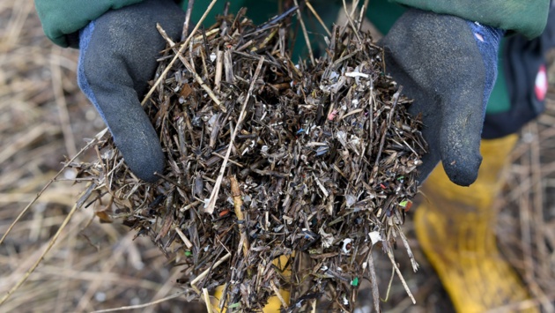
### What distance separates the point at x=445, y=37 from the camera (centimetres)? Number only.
60.3

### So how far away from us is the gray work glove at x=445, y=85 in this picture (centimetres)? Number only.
59.5

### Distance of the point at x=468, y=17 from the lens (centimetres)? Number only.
60.7

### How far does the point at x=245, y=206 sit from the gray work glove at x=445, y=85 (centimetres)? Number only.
17.8

